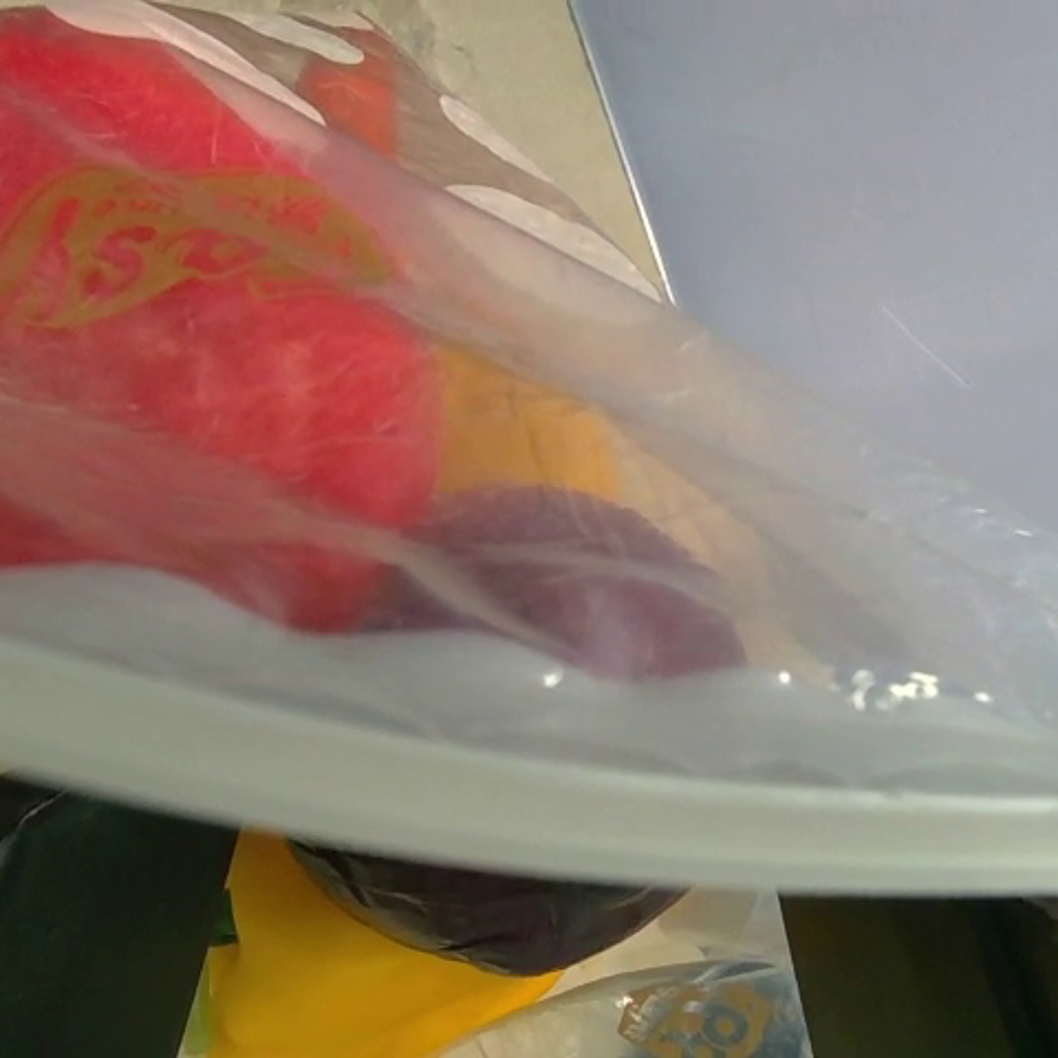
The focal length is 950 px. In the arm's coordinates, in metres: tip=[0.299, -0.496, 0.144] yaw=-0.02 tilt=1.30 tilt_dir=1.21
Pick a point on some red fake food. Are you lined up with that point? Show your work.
Red fake food: pixel (1, 164)
Spot straight below the gripper: (100, 735)
Gap right in the image ≈ -0.060 m
Gap up in the image ≈ 0.101 m
Image right, in the arm's axes = (cos(yaw), sin(yaw)) = (cos(-0.02), sin(-0.02)) = (1.000, -0.020)
Image up, in the arm's axes = (-sin(yaw), cos(yaw)) = (0.020, 1.000)
Move = gap right × image right + gap up × image up = -0.060 × (1.000, -0.020) + 0.101 × (0.020, 1.000) = (-0.058, 0.102) m
Goal = tip + move = (0.299, -0.496) + (-0.058, 0.102) = (0.241, -0.394) m
Length of the move = √((-0.058)² + 0.102²) = 0.117 m
Lined up (within 0.02 m)? 0.117 ≥ 0.02, so no
